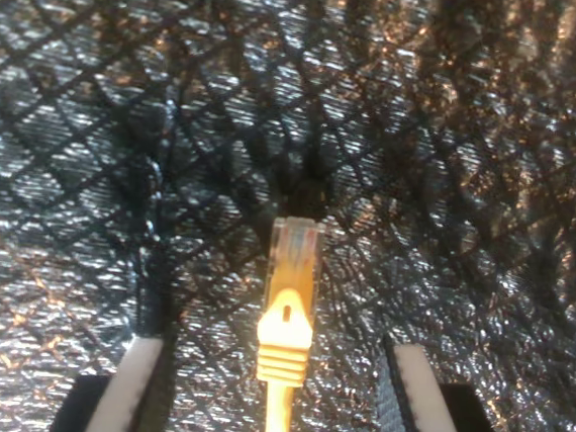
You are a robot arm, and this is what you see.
Q: What is the depth value of the black textured mat near (72, 126)? (Unit: centimeters)
A: 11.9
Q: Pixel (83, 85) is it farther from camera than pixel (384, 334)? Return a boolean.
A: false
Q: What's the range from the camera to pixel (126, 165)? (Unit: centimeters)
A: 12.5
Q: I need to know which is nearer the camera, pixel (488, 13) or pixel (503, 377).
A: pixel (488, 13)
Q: I'd like the distance from the camera to pixel (106, 353). (Unit: centimeters)
A: 14.3
Q: What's the depth to pixel (529, 163)? (Unit: centimeters)
A: 13.9
Q: Give an estimate of the distance between the black textured mat near (72, 126) and pixel (503, 377). (Unit: centimeters)
A: 12.5
